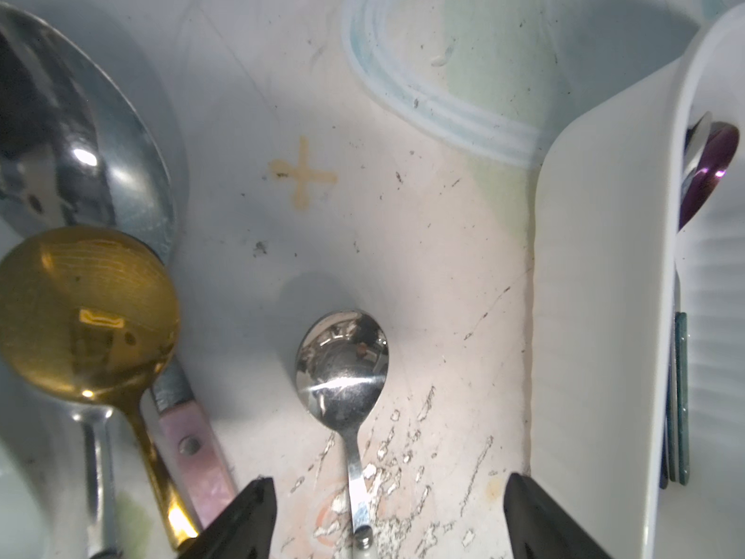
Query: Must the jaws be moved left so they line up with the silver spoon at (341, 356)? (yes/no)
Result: yes
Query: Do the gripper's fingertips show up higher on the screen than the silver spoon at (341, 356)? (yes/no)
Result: no
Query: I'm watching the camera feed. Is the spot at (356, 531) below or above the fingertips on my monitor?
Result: below
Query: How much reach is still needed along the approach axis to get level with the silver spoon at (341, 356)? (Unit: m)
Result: 0.023 meters
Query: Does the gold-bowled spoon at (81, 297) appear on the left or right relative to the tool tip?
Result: left
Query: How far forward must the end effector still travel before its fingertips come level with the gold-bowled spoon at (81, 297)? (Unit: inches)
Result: 0.5 inches
